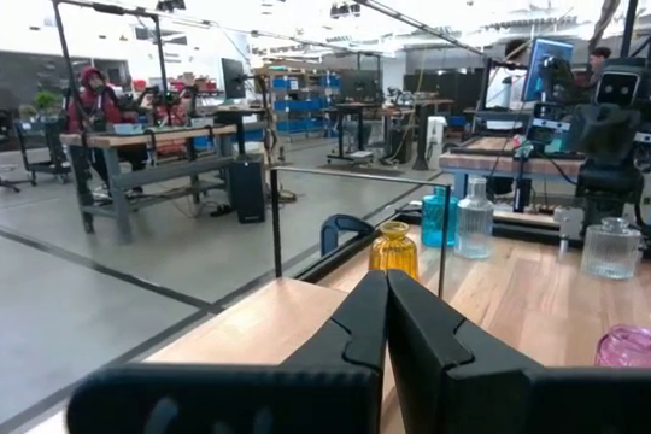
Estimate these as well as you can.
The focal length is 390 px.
[request] Is the amber vase at pixel (394, 248) within a radius of 20 inches around the gripper fingertips? Reply YES or NO.
[reply] YES
